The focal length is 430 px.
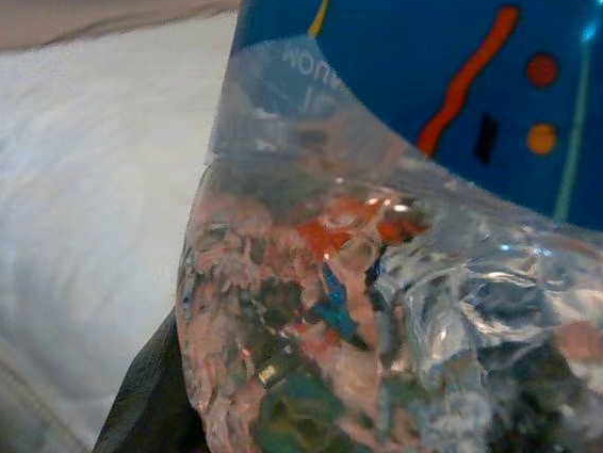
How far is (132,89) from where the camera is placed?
50.4 centimetres

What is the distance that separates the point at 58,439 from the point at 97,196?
17.6 centimetres

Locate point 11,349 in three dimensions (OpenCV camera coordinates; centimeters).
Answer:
(-20.2, 8.5, 29.5)

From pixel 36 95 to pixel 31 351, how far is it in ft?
1.012

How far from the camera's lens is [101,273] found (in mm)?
289

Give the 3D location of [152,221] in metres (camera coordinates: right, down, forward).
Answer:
(-0.112, -0.004, 0.323)

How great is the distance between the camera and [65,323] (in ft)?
0.914

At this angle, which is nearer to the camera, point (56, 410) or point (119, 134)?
point (56, 410)

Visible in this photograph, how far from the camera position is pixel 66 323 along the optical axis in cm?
27.8

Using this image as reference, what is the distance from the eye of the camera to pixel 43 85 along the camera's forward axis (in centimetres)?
48.6

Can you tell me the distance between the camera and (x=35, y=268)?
11.82 inches

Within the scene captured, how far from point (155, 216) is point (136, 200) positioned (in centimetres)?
2.7

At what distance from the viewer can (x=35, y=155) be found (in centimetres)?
37.7

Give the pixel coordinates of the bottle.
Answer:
[395,296]

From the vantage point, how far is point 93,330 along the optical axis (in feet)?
0.888

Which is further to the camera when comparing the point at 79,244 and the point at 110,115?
the point at 110,115

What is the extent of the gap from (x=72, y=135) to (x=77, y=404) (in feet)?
0.832
